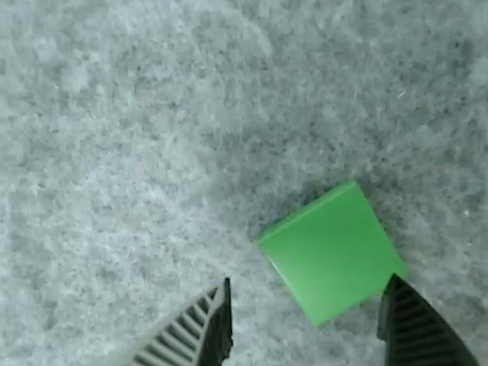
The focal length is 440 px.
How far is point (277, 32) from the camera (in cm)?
12.8
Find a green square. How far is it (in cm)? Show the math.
Pixel: (331, 250)
Opposite edges: (286, 283), (381, 226)
Size in the image = √((381 - 286)² + (283 - 226)²) = 111 px
Actual size ≈ 3.5 cm
Depth = focal length · actual size / size in the image = 440 · 3.5 / 111 = 13.9 cm
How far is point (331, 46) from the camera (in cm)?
13.0
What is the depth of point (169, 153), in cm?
13.6
